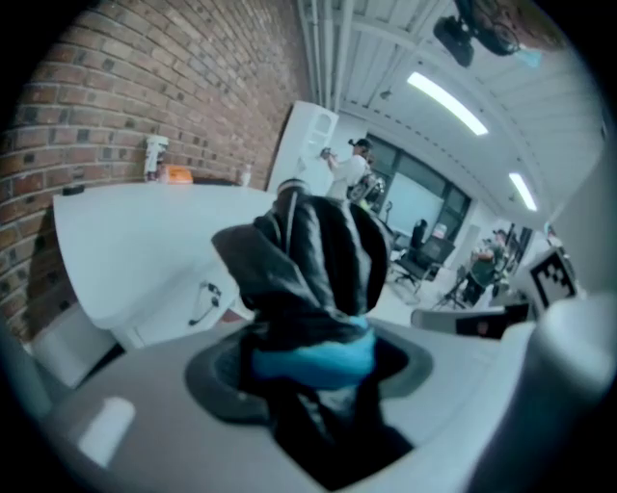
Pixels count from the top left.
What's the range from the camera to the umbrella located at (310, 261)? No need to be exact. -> 8 cm
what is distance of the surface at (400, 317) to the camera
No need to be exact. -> 137 cm
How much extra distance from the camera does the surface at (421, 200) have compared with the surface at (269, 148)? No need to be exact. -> 148 cm
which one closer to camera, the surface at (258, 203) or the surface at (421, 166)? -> the surface at (258, 203)
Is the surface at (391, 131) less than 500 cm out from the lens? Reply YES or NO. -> YES
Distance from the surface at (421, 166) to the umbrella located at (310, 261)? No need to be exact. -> 413 cm
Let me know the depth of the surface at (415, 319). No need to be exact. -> 14 cm
